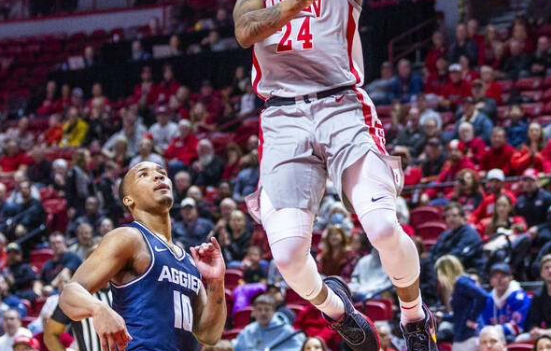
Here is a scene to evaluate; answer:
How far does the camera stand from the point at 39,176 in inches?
758

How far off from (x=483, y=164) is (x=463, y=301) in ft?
13.9

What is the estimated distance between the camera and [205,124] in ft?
63.3

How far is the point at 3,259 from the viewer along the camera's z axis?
16137mm

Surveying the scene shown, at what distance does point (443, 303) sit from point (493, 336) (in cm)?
164

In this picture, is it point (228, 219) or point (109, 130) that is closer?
point (228, 219)

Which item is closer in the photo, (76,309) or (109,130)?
(76,309)

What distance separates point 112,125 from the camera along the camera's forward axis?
20955 millimetres

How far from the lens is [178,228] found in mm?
14847

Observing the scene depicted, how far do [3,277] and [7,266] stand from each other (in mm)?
1012

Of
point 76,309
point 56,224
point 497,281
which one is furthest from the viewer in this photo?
point 56,224

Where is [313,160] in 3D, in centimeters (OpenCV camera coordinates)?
(16, -7, 536)

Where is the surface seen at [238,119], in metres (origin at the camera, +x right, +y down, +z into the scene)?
(-0.58, -0.88, 20.01)

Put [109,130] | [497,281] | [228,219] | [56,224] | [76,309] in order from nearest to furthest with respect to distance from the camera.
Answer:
[76,309] < [497,281] < [228,219] < [56,224] < [109,130]

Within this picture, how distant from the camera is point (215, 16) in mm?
25151

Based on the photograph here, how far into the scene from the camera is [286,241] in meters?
5.26

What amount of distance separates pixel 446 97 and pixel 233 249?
488 cm

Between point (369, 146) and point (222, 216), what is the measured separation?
941 centimetres

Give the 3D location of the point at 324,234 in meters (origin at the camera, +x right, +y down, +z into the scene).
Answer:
(0.50, 0.60, 12.81)

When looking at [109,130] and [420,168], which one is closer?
[420,168]

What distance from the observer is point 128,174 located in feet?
19.8

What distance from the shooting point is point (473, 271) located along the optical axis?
11818 millimetres

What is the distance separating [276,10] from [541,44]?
1366 cm
